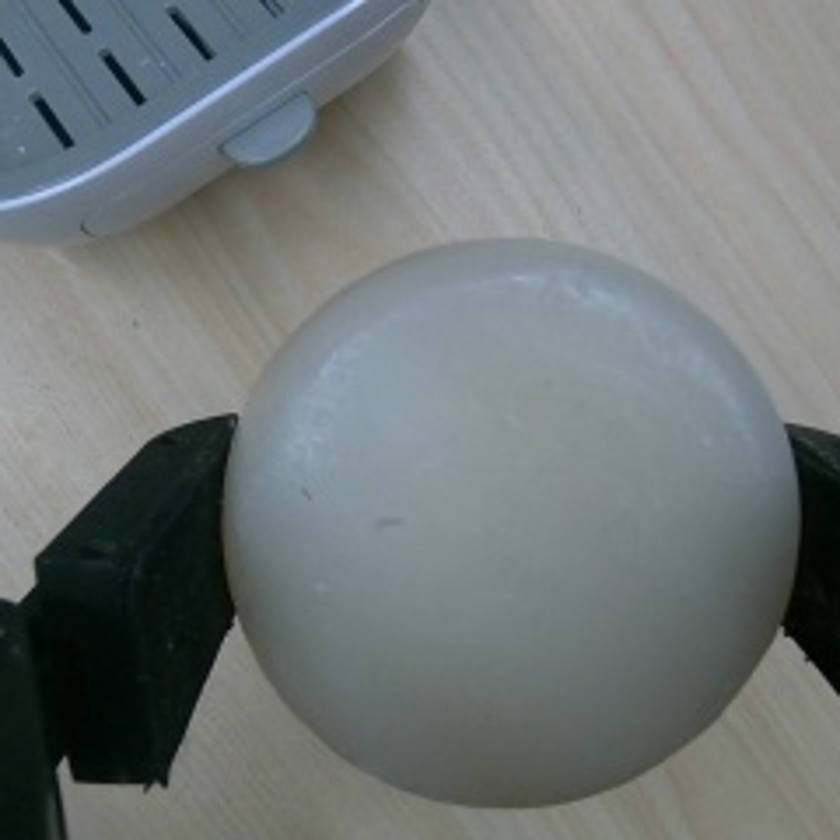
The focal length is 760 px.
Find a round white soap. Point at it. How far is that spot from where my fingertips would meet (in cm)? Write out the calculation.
Where the fingertips would meet: pixel (489, 463), depth ≈ 11.2 cm
Round white soap: pixel (516, 519), depth ≈ 7.7 cm
Forward = object depth − fingertip depth = 7.7 − 11.2 = -3.5 cm
Right of the fingertips ≈ 0.0 cm
Down from the fingertips ≈ 0.4 cm
Distance = √(forward² + right² + down²) = √((-3.5)² + 0.0² + 0.4²) = 3.5 cm
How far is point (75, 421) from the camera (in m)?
0.187
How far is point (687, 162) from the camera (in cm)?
20.7
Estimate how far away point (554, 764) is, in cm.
8.1
